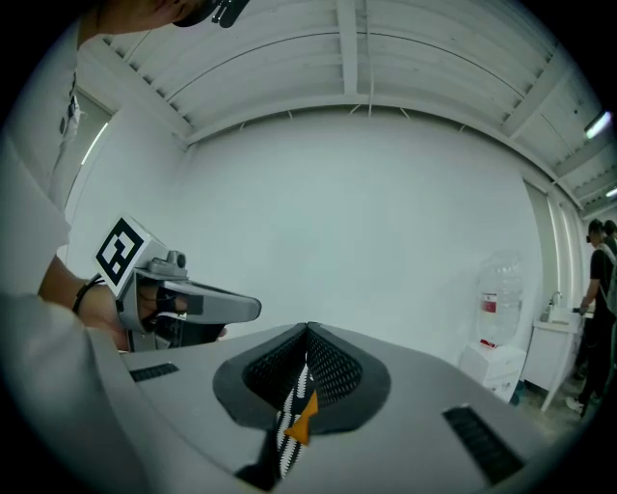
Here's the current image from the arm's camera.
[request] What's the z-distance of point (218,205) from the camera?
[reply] 116.0 centimeters
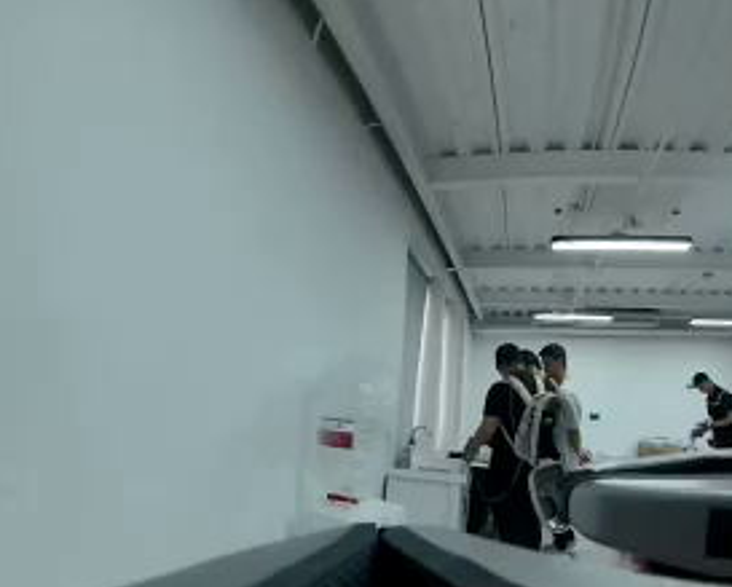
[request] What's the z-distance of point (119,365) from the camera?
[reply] 81.5 centimeters
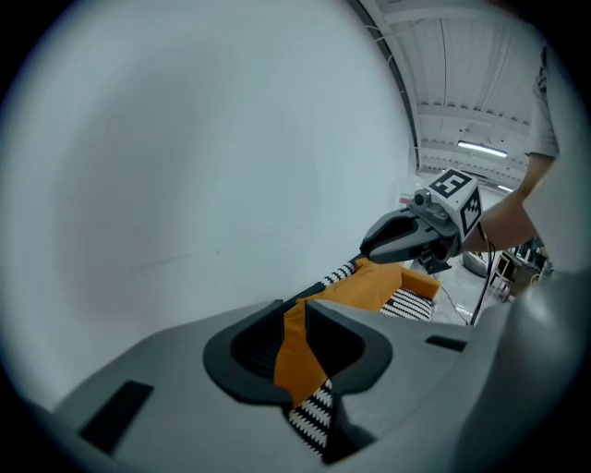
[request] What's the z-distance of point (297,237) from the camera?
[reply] 49.7 centimeters
